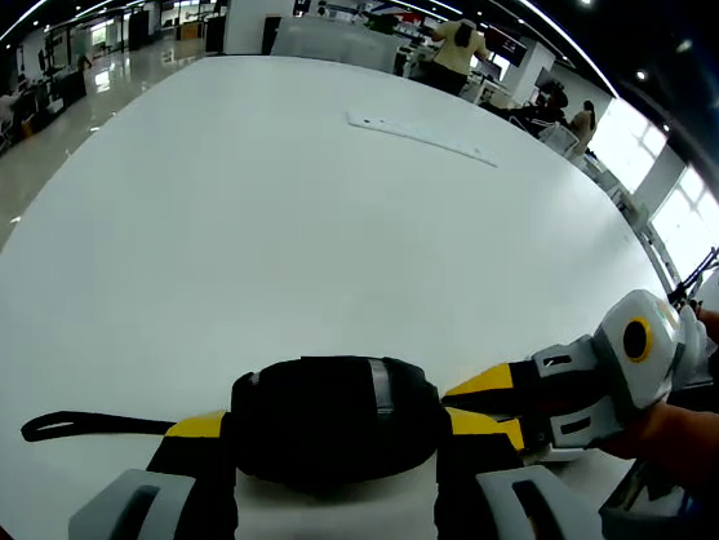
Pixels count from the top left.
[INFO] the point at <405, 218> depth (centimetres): 26.9
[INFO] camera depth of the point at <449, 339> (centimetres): 19.7
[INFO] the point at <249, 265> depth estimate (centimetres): 18.8
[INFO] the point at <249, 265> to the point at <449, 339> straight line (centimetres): 15.9
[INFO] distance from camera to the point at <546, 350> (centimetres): 16.3
